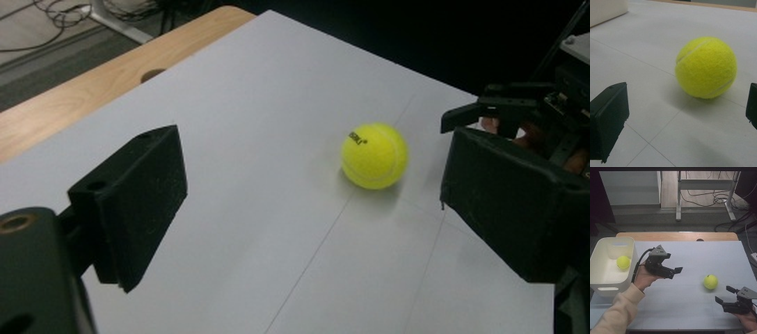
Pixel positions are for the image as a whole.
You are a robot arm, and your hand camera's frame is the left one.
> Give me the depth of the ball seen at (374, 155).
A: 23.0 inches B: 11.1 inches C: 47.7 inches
B
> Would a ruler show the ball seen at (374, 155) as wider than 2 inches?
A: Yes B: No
A
